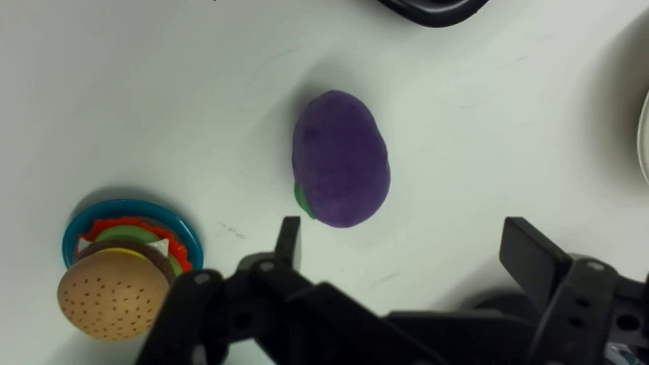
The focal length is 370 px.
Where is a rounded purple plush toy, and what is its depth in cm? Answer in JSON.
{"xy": [341, 166], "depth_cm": 21.1}
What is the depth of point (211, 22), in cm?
23.9
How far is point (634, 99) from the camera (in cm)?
28.6
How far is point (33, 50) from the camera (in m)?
0.234
